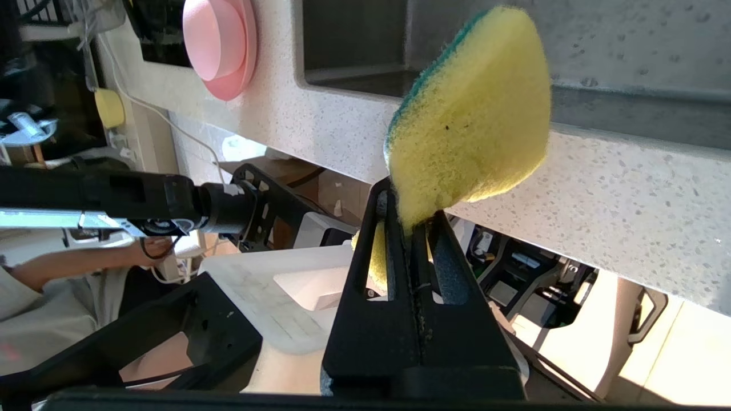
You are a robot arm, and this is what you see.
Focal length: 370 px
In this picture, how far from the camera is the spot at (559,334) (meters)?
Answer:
0.977 m
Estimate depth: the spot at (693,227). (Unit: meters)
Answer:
0.240 m
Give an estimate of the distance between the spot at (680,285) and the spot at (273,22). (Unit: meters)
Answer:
0.518 m
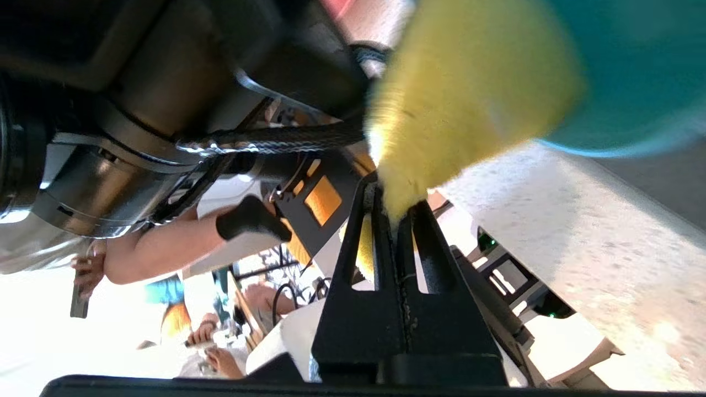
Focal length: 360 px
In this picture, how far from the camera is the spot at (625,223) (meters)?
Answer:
0.241 m
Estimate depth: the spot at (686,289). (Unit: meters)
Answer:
0.226 m
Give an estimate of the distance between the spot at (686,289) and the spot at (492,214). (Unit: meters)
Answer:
0.137 m
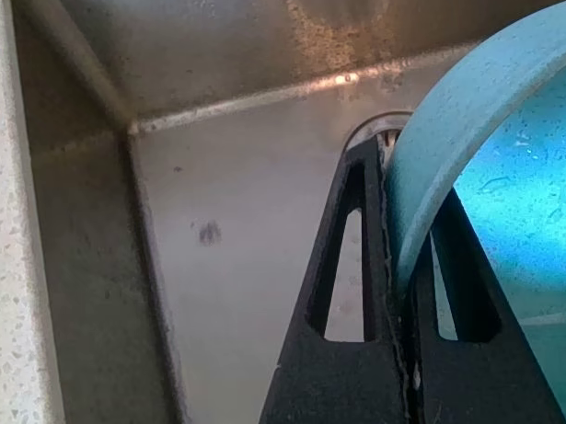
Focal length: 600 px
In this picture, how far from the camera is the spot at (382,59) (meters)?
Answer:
0.559 m
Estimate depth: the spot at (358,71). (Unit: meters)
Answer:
0.565 m
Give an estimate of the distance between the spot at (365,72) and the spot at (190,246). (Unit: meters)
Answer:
0.231 m
